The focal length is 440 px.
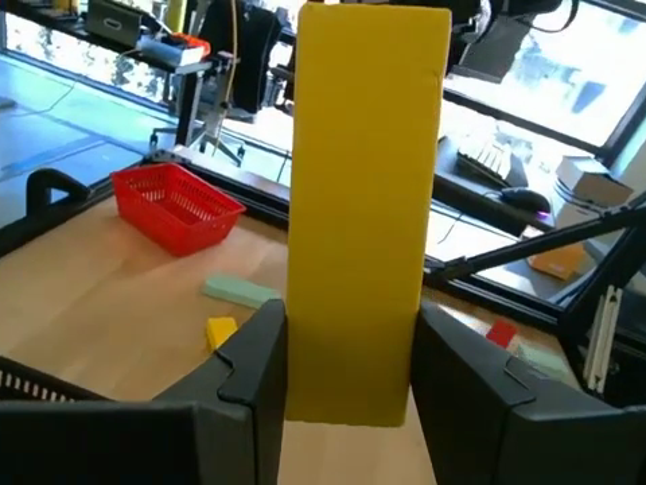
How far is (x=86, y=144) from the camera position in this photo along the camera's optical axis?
279.6 centimetres

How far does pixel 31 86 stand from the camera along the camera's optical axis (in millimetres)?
3299

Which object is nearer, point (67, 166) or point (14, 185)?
point (14, 185)

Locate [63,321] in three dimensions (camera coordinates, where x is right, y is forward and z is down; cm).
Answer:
(-25.3, 41.1, 7.7)

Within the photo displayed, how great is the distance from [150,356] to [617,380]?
2.399 feet

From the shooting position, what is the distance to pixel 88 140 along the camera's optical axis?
2.863 m

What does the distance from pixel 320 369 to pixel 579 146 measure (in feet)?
12.517

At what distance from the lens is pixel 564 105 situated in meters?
3.206

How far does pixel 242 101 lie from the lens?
2.912 metres

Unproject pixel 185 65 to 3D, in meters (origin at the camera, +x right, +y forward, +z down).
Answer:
(-0.634, 1.970, -0.811)

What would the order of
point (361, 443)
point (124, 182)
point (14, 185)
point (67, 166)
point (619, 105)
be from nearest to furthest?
point (361, 443)
point (124, 182)
point (14, 185)
point (67, 166)
point (619, 105)

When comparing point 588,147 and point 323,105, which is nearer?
point 323,105

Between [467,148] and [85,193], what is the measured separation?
3.376 ft

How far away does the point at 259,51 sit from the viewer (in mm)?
2747

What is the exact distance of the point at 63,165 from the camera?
248.4cm

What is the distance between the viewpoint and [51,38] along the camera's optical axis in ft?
11.154

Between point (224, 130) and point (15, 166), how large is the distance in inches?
59.23

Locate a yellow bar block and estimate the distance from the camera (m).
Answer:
[360,202], 0.092 m
